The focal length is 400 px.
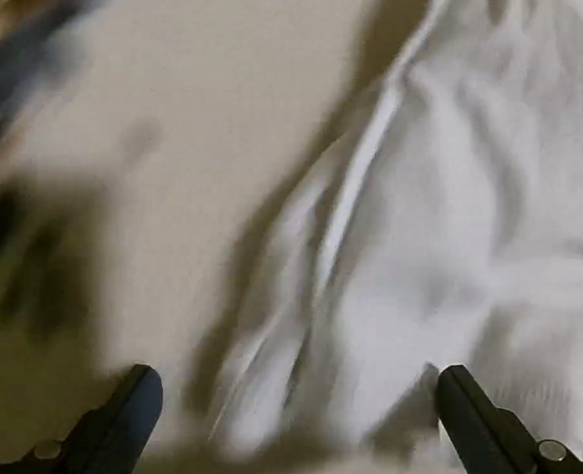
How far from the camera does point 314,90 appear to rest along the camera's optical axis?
5.25 inches

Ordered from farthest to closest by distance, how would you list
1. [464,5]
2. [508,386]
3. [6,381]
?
[464,5]
[508,386]
[6,381]

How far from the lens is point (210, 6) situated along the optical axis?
0.410ft

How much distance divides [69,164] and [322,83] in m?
0.09

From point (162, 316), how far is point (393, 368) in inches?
2.82

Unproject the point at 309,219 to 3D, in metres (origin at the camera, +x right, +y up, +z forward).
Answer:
(0.005, 0.005, 0.121)

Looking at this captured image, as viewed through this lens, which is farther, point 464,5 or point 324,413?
point 464,5

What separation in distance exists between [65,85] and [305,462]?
0.505 feet

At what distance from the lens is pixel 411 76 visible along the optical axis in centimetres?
13.4

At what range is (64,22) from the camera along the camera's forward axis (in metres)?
0.11

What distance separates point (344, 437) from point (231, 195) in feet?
0.27

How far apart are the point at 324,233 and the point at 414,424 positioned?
68 millimetres

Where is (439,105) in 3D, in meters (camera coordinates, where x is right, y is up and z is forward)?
(0.053, 0.048, 0.130)

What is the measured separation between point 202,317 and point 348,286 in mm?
45

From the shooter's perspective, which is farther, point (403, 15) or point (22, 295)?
point (403, 15)

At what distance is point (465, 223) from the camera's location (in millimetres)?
127

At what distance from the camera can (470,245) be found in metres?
0.13

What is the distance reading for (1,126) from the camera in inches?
3.92

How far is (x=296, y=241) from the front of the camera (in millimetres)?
119

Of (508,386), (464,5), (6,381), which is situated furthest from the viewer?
(464,5)

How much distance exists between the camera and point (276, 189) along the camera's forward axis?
12.5cm

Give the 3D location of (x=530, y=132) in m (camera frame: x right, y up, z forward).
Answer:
(0.101, 0.046, 0.141)

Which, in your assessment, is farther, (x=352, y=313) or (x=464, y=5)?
(x=464, y=5)
